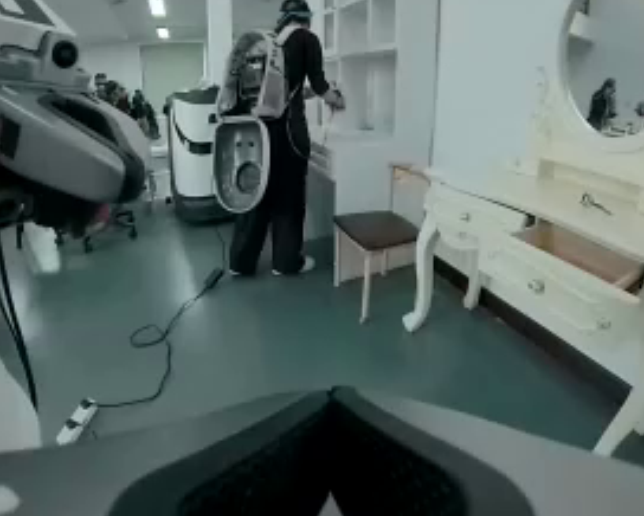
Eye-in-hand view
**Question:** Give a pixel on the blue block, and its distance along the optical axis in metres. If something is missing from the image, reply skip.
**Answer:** skip

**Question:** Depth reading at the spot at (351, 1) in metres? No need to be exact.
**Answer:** 1.9

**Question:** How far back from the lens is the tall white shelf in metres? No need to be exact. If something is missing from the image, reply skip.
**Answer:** 1.8

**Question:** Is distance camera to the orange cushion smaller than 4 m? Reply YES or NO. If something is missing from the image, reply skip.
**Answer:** skip

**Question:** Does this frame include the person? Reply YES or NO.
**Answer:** YES

